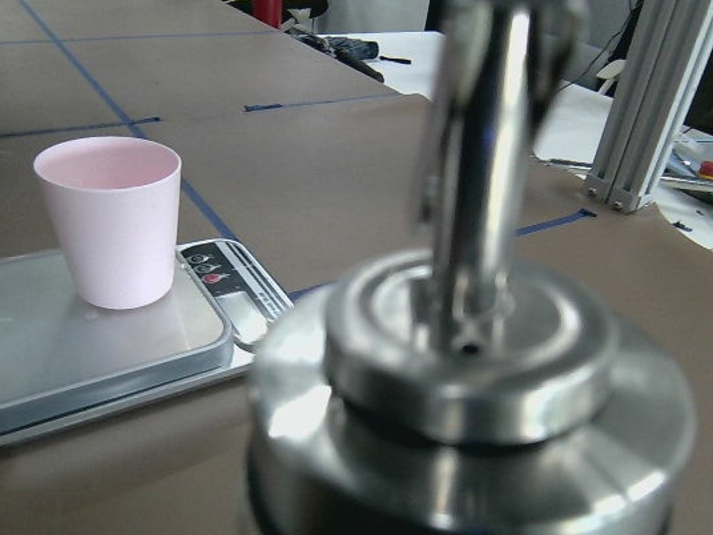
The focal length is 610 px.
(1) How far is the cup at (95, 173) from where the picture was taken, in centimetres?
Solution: 37.3 cm
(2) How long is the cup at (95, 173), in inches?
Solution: 4.0 in
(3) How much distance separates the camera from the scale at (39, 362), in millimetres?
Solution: 329 mm
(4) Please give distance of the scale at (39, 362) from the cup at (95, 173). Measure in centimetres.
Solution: 12.0 cm
